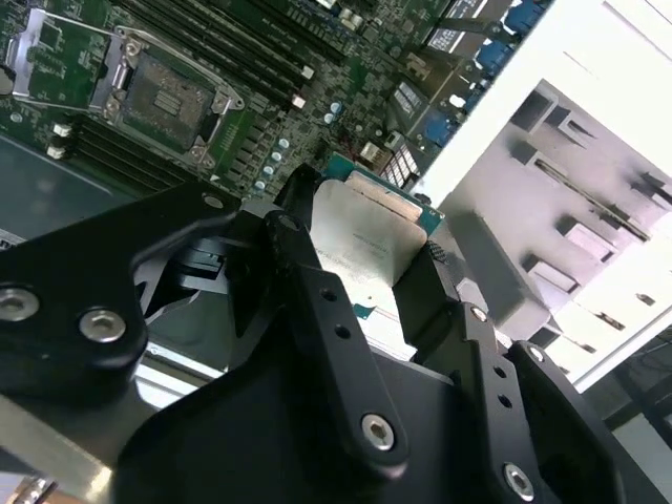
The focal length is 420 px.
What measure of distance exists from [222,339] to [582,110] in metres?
0.328

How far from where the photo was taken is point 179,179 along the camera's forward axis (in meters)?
0.351

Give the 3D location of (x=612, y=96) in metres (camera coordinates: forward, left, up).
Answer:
(0.335, -0.227, 0.125)

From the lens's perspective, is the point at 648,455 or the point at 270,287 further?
the point at 648,455

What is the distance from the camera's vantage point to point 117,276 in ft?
0.238

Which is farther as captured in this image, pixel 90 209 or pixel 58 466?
pixel 90 209

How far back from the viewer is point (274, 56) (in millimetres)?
305

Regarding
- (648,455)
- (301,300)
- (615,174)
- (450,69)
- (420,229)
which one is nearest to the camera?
(301,300)

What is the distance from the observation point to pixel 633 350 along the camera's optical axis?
46.4cm

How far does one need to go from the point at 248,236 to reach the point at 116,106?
277mm

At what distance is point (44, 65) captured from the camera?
12.21 inches

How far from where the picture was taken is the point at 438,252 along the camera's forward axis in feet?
0.494

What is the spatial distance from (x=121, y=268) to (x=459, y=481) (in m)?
0.070

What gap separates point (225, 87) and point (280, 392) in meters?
0.295

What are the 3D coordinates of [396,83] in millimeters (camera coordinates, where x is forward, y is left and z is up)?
(316, -47, 126)

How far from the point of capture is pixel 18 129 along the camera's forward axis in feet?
1.094

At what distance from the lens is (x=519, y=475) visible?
6.9 cm

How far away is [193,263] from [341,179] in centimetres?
5.8

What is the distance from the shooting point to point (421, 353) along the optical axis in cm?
12.7

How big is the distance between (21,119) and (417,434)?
392 mm

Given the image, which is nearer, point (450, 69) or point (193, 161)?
point (450, 69)

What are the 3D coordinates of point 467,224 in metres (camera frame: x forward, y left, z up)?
(0.380, -0.122, 0.023)

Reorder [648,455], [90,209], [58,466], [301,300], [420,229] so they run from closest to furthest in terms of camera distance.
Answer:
[58,466], [301,300], [420,229], [90,209], [648,455]
